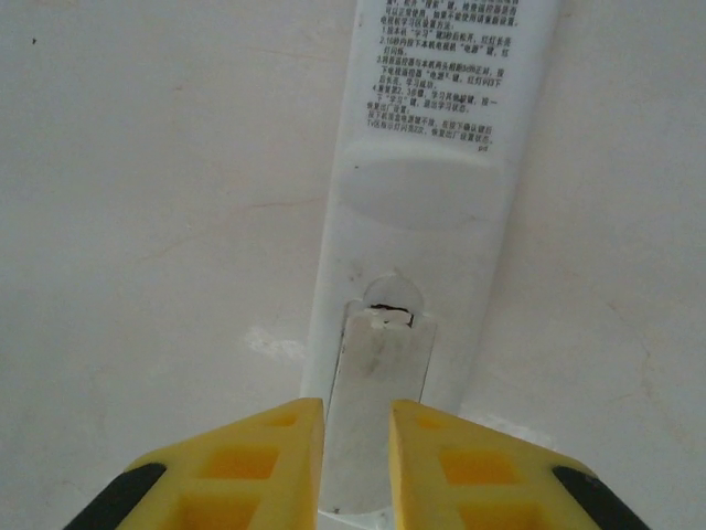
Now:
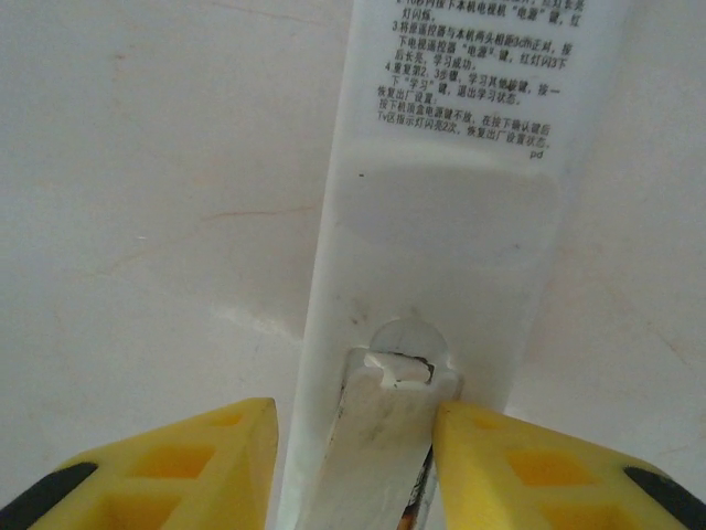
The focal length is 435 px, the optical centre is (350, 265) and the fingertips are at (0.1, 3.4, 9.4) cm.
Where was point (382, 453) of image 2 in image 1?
[380, 383]
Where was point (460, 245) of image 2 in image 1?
[430, 218]
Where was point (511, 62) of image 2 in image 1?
[461, 82]
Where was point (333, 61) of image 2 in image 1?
[336, 87]
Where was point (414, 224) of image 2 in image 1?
[395, 202]
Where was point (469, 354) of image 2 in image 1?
[440, 305]
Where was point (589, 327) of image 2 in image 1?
[543, 289]
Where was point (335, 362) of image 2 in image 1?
[337, 313]
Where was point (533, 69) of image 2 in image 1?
[477, 87]
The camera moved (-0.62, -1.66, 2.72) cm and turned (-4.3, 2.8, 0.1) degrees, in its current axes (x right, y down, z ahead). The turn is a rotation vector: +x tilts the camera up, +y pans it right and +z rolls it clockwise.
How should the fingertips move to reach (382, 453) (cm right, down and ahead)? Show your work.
In image 1: (380, 383)
Lens distortion: small
Corrected for the turn = (380, 383) rotated by (4.3, -2.8, -0.1) degrees = (359, 348)
Parallax in y = 348 - 453 = -105 px
Pixels from centre = 348 - 265 = 83 px
Depth = (focal length * move down - pixels from centre * move ahead) / parallax = (435 * (-1.66) - 83 * 2.72) / (-105) = (-722.1 - 225.76) / (-105) = -947.86 / (-105) = 9.0 cm
Right of the camera = (x - centre x) * depth / focal length = (382 - 350) * 9.0 / 435 = 0.7 cm
Down from the camera = (y - centre y) * depth / focal length = (453 - 265) * 9.0 / 435 = 3.9 cm
Offset = (right, down, depth) - fingertips = (0.7, 3.9, 9.0) - (0.1, 3.4, 9.4) = (0.6, 0.5, -0.4) cm
Between the fingers? yes
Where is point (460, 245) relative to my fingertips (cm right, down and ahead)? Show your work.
In image 1: (430, 218)
Lens distortion: small
Corrected for the turn = (430, 218) rotated by (4.3, -2.8, -0.1) degrees = (409, 185)
Parallax in y = 185 - 245 = -60 px
Pixels from centre = 185 - 265 = -80 px
Depth = (focal length * move down - pixels from centre * move ahead) / parallax = (435 * (-1.66) - (-80) * 2.72) / (-60) = (-722.1 - (-217.6)) / (-60) = -504.5 / (-60) = 8.4 cm
Right of the camera = (x - centre x) * depth / focal length = (460 - 350) * 8.4 / 435 = 2.1 cm
Down from the camera = (y - centre y) * depth / focal length = (245 - 265) * 8.4 / 435 = -0.4 cm
Offset = (right, down, depth) - fingertips = (2.1, -0.4, 8.4) - (0.1, 3.4, 9.4) = (2.0, -3.8, -1.0) cm
Between the fingers? no
